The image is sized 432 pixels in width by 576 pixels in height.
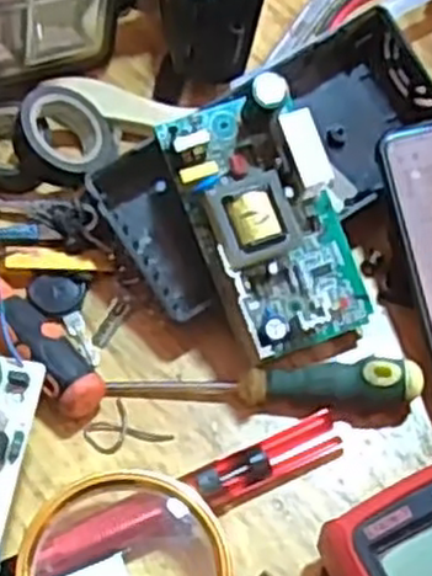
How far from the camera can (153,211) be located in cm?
46.4

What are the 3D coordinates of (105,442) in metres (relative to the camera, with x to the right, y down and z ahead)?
(-0.054, 0.074, 0.420)

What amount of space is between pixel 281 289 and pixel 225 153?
72 millimetres

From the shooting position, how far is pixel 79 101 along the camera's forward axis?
0.49 metres

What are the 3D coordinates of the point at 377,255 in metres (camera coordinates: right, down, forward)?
(0.083, -0.016, 0.465)

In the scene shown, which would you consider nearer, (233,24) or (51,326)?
(51,326)

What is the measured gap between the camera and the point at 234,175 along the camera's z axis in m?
0.44

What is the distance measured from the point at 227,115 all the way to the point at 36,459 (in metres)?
0.19

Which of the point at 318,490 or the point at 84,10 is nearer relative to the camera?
the point at 318,490

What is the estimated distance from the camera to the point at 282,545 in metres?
0.40

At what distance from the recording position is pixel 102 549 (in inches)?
14.81

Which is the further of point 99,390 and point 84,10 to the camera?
point 84,10

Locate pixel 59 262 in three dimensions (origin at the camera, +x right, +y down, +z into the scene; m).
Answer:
(-0.081, -0.012, 0.461)

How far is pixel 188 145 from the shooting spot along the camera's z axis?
422mm

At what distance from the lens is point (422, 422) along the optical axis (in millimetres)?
427

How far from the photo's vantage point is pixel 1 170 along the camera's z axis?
19.29 inches

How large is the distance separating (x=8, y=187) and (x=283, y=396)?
193 millimetres

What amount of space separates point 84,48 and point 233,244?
0.575 feet

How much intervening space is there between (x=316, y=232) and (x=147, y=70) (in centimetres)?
15.7

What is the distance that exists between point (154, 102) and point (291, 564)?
26.3 cm

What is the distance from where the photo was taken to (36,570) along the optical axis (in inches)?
14.32
